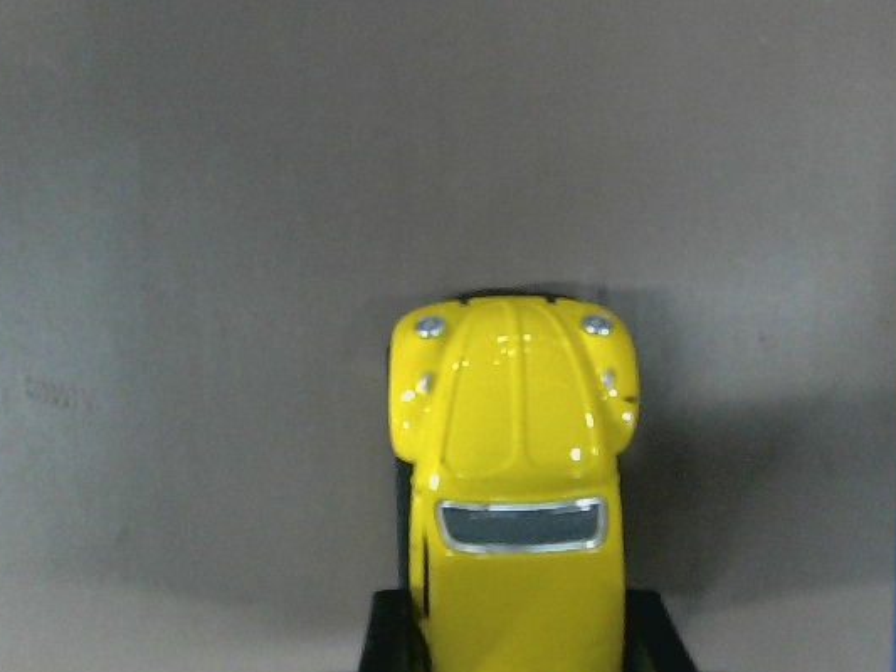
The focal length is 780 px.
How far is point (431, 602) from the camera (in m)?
0.136
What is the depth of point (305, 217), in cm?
16.6
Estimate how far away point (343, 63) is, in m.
0.162
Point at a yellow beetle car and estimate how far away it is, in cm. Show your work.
Pixel: (513, 388)
Endpoints: (407, 522), (621, 522)
Apparent span = 621 - 407 = 214 px
True span ≈ 3.9 cm
Distance = focal length * true span / apparent span = 780 * 3.9 / 214 = 14.2 cm
